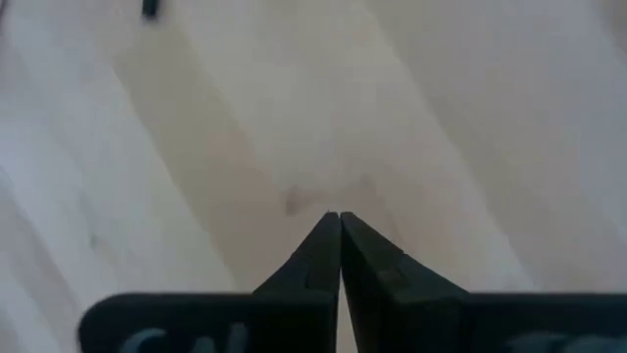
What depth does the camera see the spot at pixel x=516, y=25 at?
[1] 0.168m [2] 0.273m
[1] 0.168m
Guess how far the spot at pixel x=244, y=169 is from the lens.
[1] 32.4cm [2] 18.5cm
[2] 18.5cm
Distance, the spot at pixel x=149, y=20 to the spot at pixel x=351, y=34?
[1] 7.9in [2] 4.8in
[2] 4.8in
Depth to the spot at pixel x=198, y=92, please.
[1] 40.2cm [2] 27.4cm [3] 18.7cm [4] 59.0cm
[3] 18.7cm
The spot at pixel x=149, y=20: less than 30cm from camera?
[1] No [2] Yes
[2] Yes
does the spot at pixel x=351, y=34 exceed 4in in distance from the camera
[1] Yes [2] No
[1] Yes
